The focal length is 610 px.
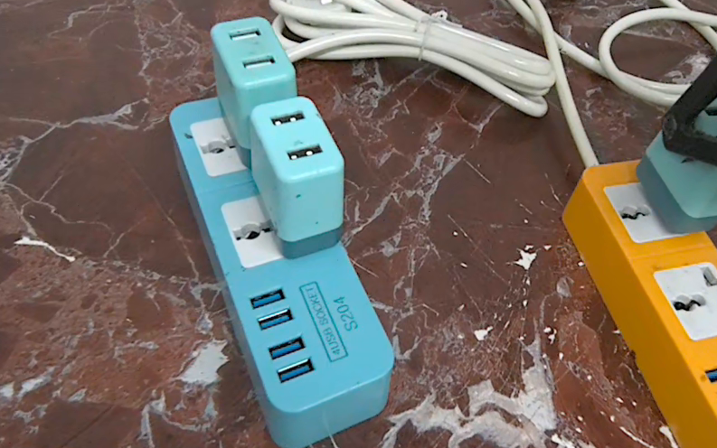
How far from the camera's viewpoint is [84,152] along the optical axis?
32.4 cm

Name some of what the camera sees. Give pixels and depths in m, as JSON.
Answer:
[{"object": "orange power strip", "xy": [701, 312], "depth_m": 0.250}, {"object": "blue power strip", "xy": [289, 303], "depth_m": 0.242}]

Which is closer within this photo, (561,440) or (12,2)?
(561,440)

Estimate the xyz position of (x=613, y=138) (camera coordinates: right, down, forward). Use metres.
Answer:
(0.160, -0.049, 0.363)

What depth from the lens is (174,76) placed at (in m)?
0.36

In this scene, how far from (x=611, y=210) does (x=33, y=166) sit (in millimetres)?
281

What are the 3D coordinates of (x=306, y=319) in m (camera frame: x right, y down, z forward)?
(-0.018, 0.035, 0.238)

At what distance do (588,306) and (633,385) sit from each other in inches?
1.62

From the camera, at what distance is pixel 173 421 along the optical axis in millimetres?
243

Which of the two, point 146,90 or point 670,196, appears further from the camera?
point 146,90

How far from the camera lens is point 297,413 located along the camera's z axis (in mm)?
217

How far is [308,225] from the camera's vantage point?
24.1cm

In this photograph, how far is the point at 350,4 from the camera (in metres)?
0.37

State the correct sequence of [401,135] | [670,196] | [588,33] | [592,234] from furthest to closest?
[588,33]
[401,135]
[592,234]
[670,196]

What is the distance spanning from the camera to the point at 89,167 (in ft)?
1.05

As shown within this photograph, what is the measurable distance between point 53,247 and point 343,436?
0.15m

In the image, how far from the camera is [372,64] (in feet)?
1.27

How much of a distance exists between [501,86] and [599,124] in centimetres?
7.1
